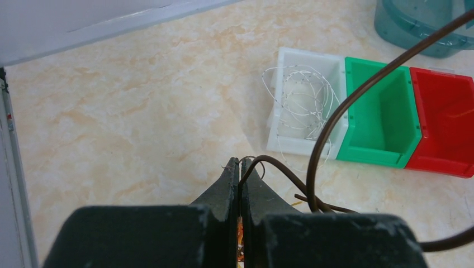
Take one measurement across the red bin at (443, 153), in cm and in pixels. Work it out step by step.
Actual size ≈ 18.1 cm
Opposite edges: (439, 172), (444, 73)
Size in pixels = √((444 - 439)² + (172 - 73)²) = 99 px
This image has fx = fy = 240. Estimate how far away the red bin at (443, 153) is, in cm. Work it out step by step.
Depth = focal length × actual size / size in pixels = 240 × 18.1 / 99 = 43.9 cm
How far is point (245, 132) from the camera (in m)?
0.448
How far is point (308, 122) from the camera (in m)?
0.463
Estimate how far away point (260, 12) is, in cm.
56.8
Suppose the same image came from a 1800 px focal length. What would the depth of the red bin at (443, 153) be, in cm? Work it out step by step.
Depth = focal length × actual size / size in pixels = 1800 × 18.1 / 99 = 329.1 cm
